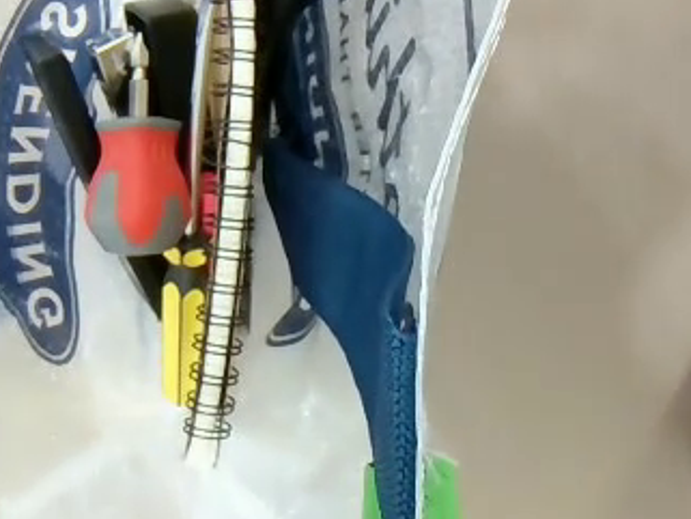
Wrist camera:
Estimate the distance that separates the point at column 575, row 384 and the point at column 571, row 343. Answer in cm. 2
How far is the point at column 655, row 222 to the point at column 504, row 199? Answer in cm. 6
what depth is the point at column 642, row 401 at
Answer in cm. 30
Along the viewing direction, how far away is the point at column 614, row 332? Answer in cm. 30
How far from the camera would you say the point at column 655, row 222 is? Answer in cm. 29
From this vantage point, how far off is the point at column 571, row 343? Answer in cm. 30
